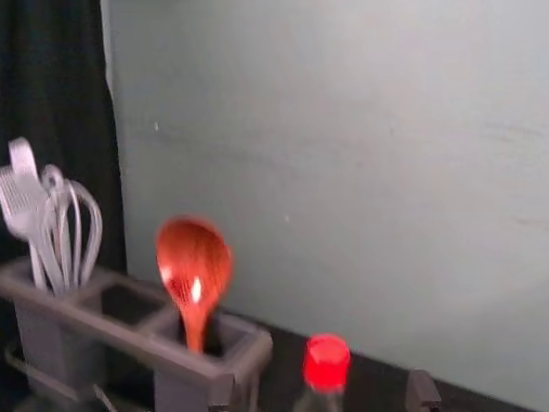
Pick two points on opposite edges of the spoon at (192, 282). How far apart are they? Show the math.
Real size ≈ 5.1 cm
Endpoints: (169, 292), (230, 268)
Apparent size = √((230 − 169)² + (292 − 268)²) = 66 px
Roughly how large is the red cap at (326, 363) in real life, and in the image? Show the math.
Real size ≈ 3.8 cm
Endpoints: (322, 389), (332, 333)
Apparent size = √((332 − 322)² + (389 − 333)²) = 57 px
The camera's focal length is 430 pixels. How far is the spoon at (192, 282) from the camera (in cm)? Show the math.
Depth = focal length × real size / apparent size = 430 × 5.1 / 66 = 33.2 cm
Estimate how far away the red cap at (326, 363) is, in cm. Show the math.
Depth = focal length × real size / apparent size = 430 × 3.8 / 57 = 28.7 cm
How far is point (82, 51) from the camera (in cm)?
85.0
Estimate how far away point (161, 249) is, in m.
0.319
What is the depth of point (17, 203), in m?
0.325
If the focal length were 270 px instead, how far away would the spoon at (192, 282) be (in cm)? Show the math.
Depth = focal length × real size / apparent size = 270 × 5.1 / 66 = 20.9 cm
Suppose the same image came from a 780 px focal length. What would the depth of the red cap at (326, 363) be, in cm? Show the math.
Depth = focal length × real size / apparent size = 780 × 3.8 / 57 = 52.0 cm
